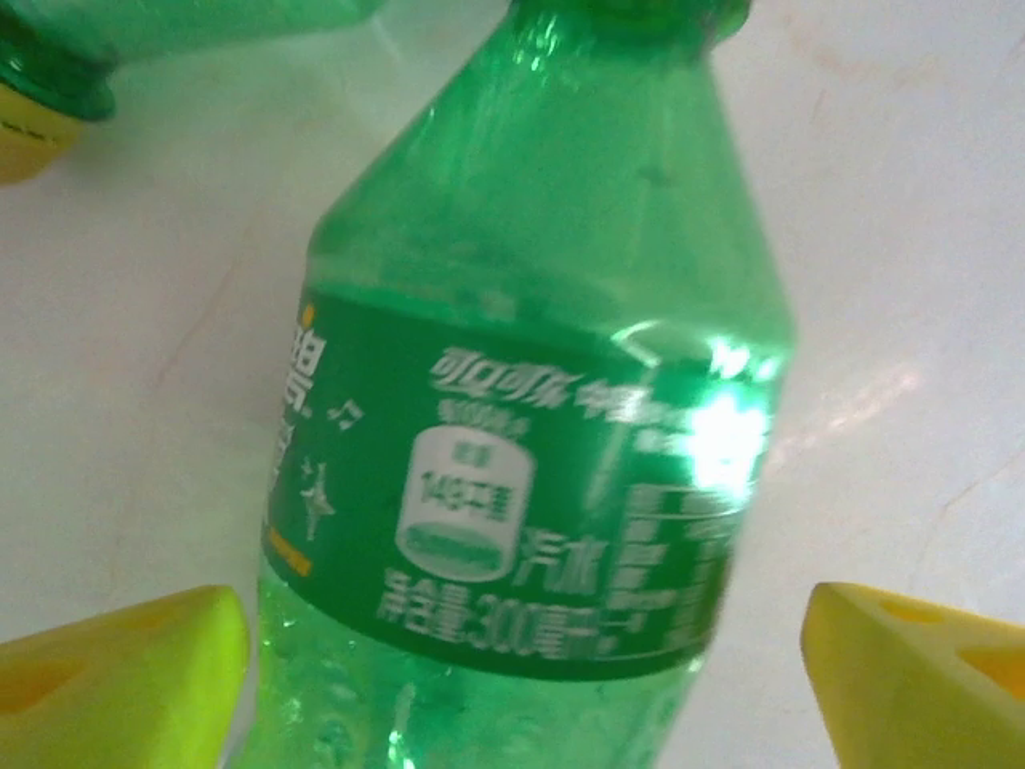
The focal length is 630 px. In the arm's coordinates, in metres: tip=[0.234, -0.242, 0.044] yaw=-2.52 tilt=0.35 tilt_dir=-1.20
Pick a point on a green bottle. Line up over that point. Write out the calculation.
Green bottle: at (61, 47)
Spot straight below the gripper: (510, 550)
Offset right in the image ≈ -0.060 m
Offset up in the image ≈ 0.080 m
Image right, in the arm's axes = (cos(yaw), sin(yaw)) = (cos(-2.52), sin(-2.52)) = (-0.813, -0.582)
Image up, in the arm's axes = (-sin(yaw), cos(yaw)) = (0.582, -0.813)
Move = offset right × image right + offset up × image up = -0.060 × (-0.813, -0.582) + 0.080 × (0.582, -0.813) = (0.095, -0.030) m
New position = tip + move = (0.234, -0.242) + (0.095, -0.030) = (0.329, -0.272) m
Distance to move = √(0.095² + (-0.030)²) = 0.100 m
Lined up before the move (within 0.02 m)? 0.100 ≥ 0.02, so no
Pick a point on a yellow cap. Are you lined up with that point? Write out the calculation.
Yellow cap: at (37, 135)
Spot straight below the gripper: (510, 550)
Offset right in the image ≈ -0.066 m
Offset up in the image ≈ 0.071 m
Image right, in the arm's axes = (cos(yaw), sin(yaw)) = (cos(-2.52), sin(-2.52)) = (-0.813, -0.582)
Image up, in the arm's axes = (-sin(yaw), cos(yaw)) = (0.582, -0.813)
Move = offset right × image right + offset up × image up = -0.066 × (-0.813, -0.582) + 0.071 × (0.582, -0.813) = (0.095, -0.019) m
New position = tip + move = (0.234, -0.242) + (0.095, -0.019) = (0.329, -0.261) m
Distance to move = √(0.095² + (-0.019)²) = 0.097 m
Lined up (within 0.02 m)? 0.097 ≥ 0.02, so no
